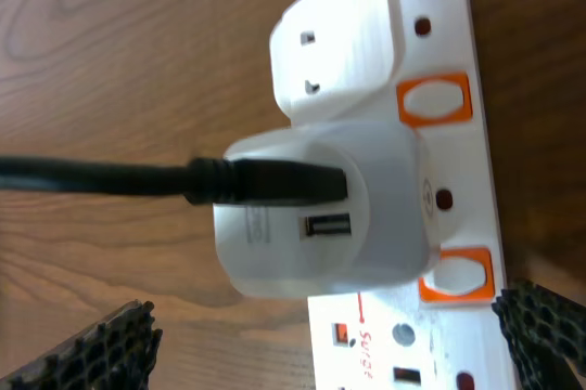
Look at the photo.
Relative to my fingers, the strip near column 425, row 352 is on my right.
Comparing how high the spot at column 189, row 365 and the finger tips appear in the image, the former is lower.
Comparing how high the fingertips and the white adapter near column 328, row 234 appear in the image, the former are lower.
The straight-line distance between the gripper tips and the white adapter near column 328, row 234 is 2.6 centimetres.
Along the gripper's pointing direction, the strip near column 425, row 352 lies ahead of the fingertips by 0.7 centimetres.
